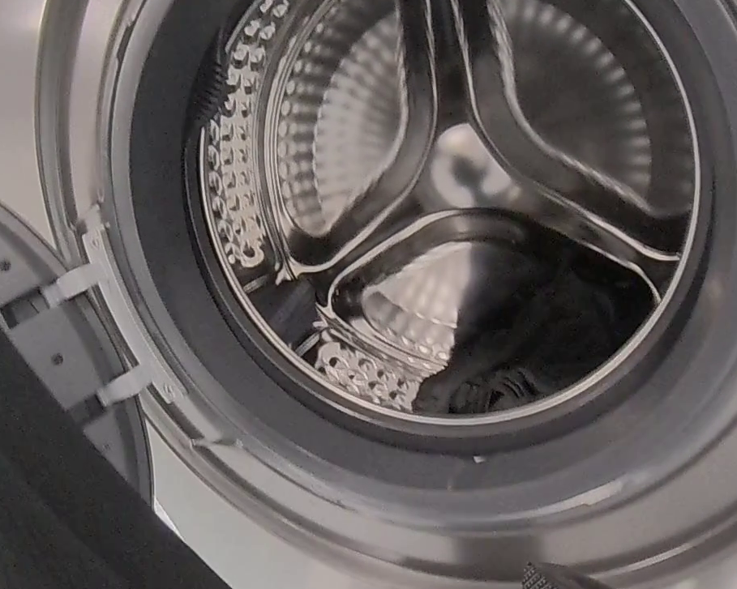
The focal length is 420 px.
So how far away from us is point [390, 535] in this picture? Around 24.7 cm.
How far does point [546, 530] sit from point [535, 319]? It's about 25.8 cm.
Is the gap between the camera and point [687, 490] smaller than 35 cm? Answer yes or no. Yes
